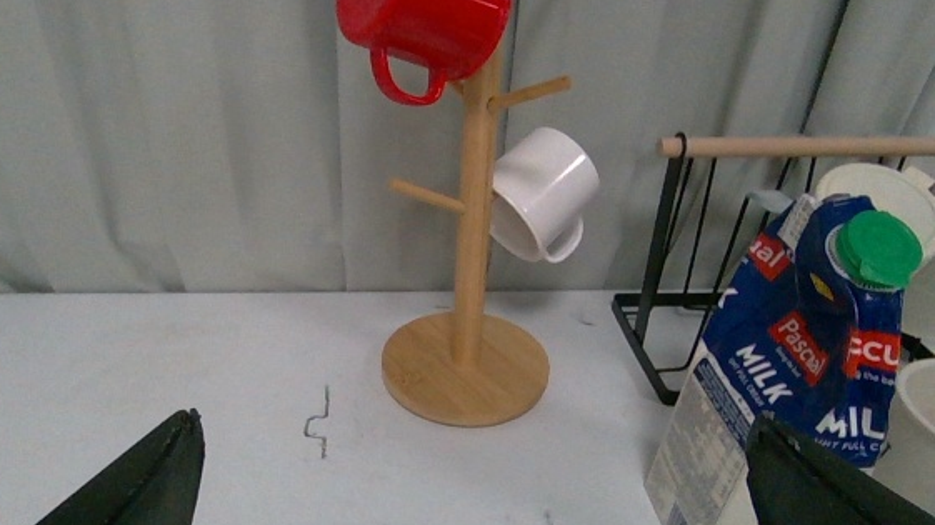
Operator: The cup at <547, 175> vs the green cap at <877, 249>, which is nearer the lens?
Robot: green cap
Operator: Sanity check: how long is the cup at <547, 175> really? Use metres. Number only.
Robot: 0.092
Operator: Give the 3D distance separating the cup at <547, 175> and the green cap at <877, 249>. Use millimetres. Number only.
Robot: 205
